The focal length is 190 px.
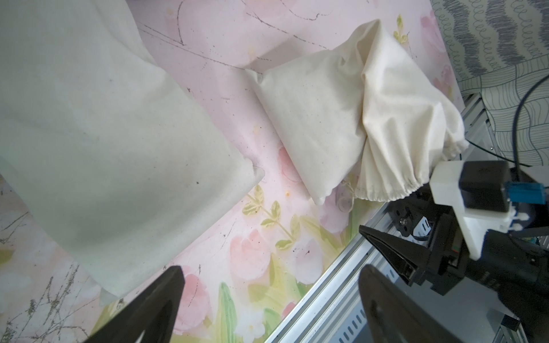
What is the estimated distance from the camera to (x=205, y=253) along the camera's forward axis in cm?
23.9

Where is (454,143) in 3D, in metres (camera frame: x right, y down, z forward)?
(0.185, -0.023, 0.194)

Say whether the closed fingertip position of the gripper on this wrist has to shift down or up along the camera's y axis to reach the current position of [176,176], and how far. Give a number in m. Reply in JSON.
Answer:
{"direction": "up", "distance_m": 0.044}

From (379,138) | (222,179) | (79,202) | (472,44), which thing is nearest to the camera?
(79,202)

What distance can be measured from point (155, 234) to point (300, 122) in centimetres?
17.0

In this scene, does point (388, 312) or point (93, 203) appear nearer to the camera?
point (388, 312)

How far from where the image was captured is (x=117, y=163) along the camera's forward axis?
0.119 metres

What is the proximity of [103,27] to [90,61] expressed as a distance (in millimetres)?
22

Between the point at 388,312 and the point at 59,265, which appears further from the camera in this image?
the point at 59,265

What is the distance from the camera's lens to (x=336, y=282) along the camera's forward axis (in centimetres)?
31.6

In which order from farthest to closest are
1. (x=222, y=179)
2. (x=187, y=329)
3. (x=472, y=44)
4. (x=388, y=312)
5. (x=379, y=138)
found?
(x=472, y=44), (x=187, y=329), (x=379, y=138), (x=222, y=179), (x=388, y=312)

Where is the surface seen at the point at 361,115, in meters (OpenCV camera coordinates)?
(0.097, -0.051, 0.207)

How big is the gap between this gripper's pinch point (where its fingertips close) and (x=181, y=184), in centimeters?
9.5

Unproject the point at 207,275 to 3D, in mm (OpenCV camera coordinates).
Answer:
(-79, 127, 240)

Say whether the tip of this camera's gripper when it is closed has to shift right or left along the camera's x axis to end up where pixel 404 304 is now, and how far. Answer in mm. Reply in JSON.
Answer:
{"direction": "right", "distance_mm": 47}

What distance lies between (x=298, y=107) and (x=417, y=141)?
0.123 metres

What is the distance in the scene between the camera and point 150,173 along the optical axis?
13.3 cm

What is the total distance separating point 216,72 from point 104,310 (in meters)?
0.276

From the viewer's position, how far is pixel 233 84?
0.252 meters

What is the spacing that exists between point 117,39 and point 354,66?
19.9 centimetres

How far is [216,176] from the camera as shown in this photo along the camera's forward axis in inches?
6.71

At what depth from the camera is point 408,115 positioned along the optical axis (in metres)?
0.188

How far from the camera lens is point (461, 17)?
0.439 m

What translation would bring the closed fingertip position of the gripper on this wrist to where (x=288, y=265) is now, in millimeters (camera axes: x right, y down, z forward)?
(25, 85, 187)

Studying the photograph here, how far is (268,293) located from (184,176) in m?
0.209

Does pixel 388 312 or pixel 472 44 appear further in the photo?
pixel 472 44

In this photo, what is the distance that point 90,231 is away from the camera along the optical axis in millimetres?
130
